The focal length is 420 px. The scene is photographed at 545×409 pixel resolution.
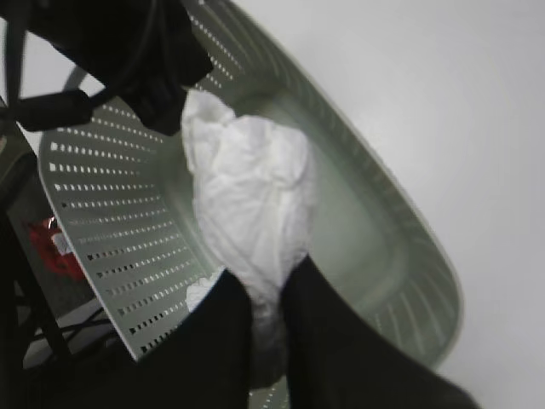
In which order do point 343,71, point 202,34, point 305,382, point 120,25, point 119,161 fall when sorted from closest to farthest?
point 305,382 → point 120,25 → point 202,34 → point 119,161 → point 343,71

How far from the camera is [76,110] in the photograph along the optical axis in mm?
175

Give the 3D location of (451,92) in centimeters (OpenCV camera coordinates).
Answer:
(15.0, -8.2, 35.6)

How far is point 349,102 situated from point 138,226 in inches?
8.23

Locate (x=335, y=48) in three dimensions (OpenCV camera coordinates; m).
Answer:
(0.057, -0.128, 0.385)

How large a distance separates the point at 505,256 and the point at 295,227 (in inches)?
11.36

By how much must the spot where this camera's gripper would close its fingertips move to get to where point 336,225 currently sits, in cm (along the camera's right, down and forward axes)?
(5.4, 0.5, 23.3)

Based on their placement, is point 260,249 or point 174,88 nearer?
point 260,249

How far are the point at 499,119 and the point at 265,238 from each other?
1.037ft

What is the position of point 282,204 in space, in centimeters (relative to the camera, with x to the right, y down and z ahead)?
(0.2, 0.4, 9.9)

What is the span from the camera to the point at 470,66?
0.356 meters

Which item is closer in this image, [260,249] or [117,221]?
[260,249]

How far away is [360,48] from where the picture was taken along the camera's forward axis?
1.244 ft

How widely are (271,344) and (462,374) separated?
11.11 inches

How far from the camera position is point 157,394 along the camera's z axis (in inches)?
2.23

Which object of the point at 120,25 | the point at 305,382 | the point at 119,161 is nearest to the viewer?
the point at 305,382

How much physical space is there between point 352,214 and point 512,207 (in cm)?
12.3

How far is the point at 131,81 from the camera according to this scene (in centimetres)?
18.5

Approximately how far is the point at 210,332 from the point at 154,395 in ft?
0.064

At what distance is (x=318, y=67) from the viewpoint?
0.386 meters

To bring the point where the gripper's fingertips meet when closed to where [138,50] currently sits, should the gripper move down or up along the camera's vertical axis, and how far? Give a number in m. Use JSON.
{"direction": "up", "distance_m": 0.085}

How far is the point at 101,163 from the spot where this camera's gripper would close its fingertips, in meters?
0.236

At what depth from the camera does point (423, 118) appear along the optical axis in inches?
14.09

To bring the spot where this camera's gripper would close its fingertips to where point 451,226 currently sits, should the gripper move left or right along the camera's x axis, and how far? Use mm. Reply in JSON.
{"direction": "right", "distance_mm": 144}

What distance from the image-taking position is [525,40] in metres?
0.349

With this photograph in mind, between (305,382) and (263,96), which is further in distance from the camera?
(263,96)

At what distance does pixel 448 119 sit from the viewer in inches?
13.90
